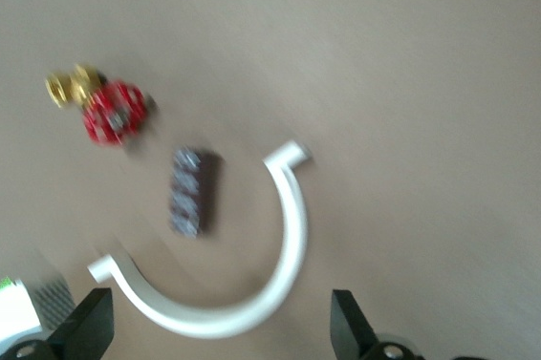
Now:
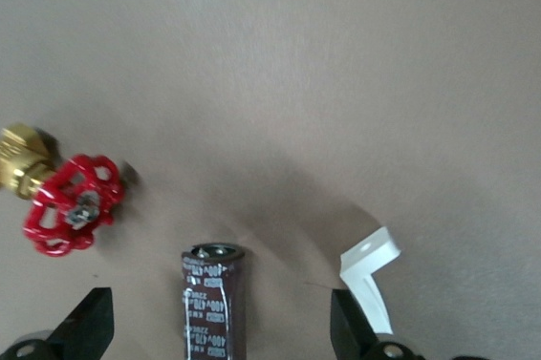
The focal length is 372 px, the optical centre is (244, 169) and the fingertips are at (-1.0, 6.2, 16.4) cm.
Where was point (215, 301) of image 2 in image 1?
[193, 180]
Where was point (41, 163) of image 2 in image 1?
[96, 88]
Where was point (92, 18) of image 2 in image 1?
out of view
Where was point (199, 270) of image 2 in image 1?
[185, 159]
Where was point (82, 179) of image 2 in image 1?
[120, 96]
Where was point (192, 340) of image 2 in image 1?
[175, 201]
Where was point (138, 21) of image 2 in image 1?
[164, 3]
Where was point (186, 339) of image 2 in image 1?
[173, 203]
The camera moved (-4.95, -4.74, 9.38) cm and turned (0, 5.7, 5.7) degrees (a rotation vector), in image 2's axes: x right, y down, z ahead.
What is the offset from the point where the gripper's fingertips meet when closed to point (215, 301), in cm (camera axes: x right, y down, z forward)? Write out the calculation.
Same point in image 1: (193, 180)
Lens distortion: small
Without the rotation = (193, 180) rotated by (0, -5.7, -5.7) degrees = (156, 187)
Shift in y = 187 - 301 = -114 px
Pixels from centre = 187 - 169 = 18 px
Depth = (focal length × move down - pixels from centre × move ahead) / shift = (372 × (-4.74) - 18 × 9.38) / (-114) = (-1763.28 - 168.84) / (-114) = -1932.12 / (-114) = 16.9 cm
Right of the camera = (x - centre x) × depth / focal length = (215 - 244) × 16.9 / 372 = -1.3 cm
Down from the camera = (y - centre y) × depth / focal length = (301 - 169) × 16.9 / 372 = 6.0 cm
From the fingertips = (right, down, depth) - fingertips = (-1.3, 6.0, 16.9) - (-1.0, 6.2, 16.4) = (-0.3, -0.2, 0.5) cm
Is that point where the fingertips would close? yes
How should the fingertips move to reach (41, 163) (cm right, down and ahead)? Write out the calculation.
Same point in image 1: (96, 88)
Lens distortion: small
Without the rotation = (96, 88) rotated by (0, -5.7, -5.7) degrees = (43, 102)
Shift in y = 102 - 163 = -61 px
Pixels from centre = 102 - 169 = -67 px
Depth = (focal length × move down - pixels from centre × move ahead) / shift = (372 × (-4.74) - (-67) × 9.38) / (-61) = (-1763.28 - (-628.46)) / (-61) = -1134.82 / (-61) = 18.6 cm
Right of the camera = (x - centre x) × depth / focal length = (41 - 244) × 18.6 / 372 = -10.2 cm
Down from the camera = (y - centre y) × depth / focal length = (163 - 169) × 18.6 / 372 = -0.3 cm
From the fingertips = (right, down, depth) - fingertips = (-10.2, -0.3, 18.6) - (-1.0, 6.2, 16.4) = (-9.2, -6.5, 2.2) cm
Is that point where the fingertips would close? no
